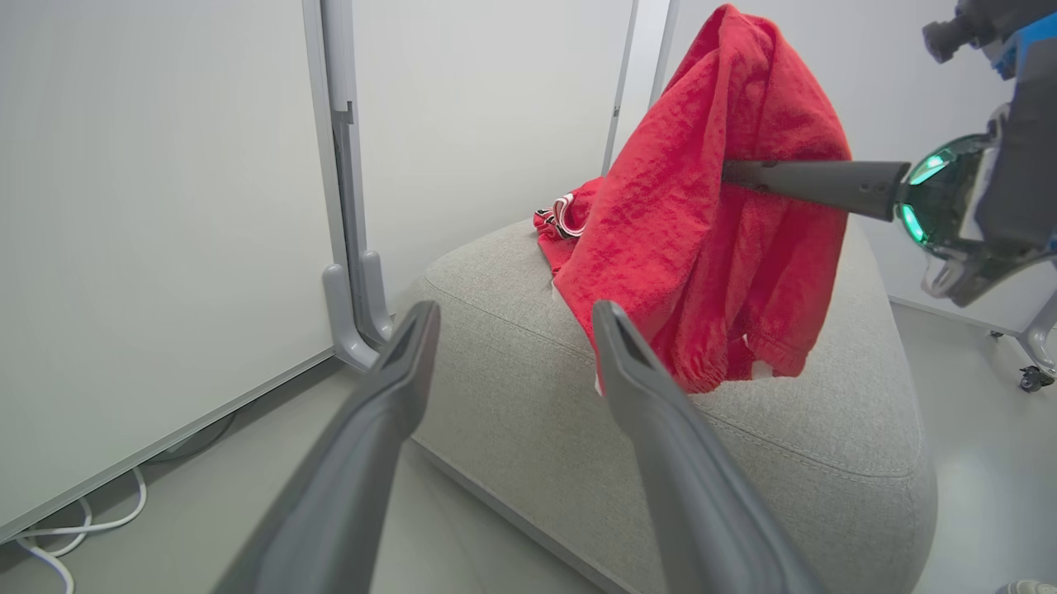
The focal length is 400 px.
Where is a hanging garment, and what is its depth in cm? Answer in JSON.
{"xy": [710, 215], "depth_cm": 20.2}
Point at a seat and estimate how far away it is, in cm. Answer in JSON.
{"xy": [826, 430], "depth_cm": 30.2}
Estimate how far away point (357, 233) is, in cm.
72.8
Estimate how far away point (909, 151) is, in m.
1.021
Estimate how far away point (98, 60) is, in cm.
37.9
